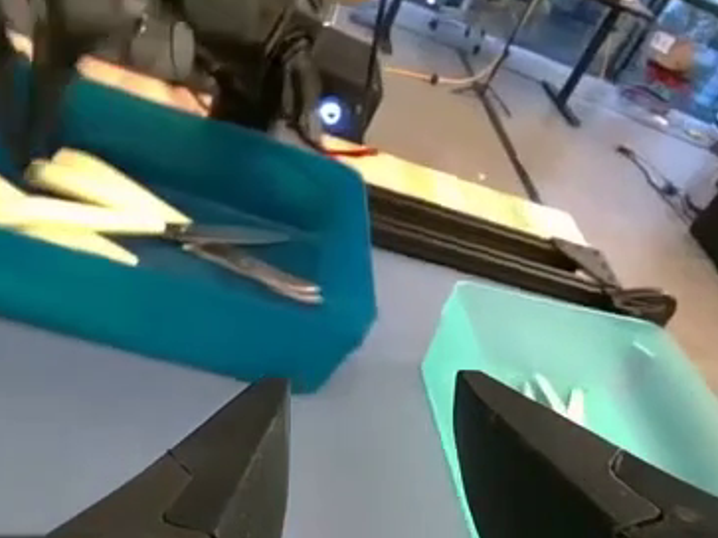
Say how much deeper the surface at <471, 248> sits than the surface at <398, 362>.
(A) 144 millimeters
(B) 87 millimeters

(A)

Can you tell how far the surface at <226, 97> is from the camera?
(A) 1948 millimeters
(B) 479 millimeters
(C) 1221 millimeters
(D) 765 millimeters

(B)

Out of the surface at <402, 105> and the surface at <343, 380>, which one is the farther away?
(A) the surface at <402, 105>
(B) the surface at <343, 380>

(A)

is the surface at <606, 180> behind the surface at <374, 428> depth-wise
(A) Yes
(B) No

(A)

